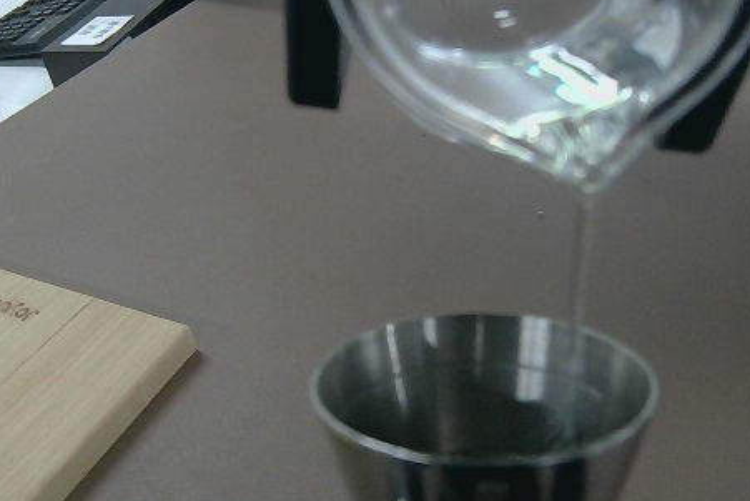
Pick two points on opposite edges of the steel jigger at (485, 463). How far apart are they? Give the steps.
Actual size ≈ 4.3 cm
Opposite edges: (341, 463), (632, 463)
Size in pixels = 632 - 341 = 291 px
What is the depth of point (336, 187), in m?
0.510
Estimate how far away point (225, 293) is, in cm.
43.3
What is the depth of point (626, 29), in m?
0.096
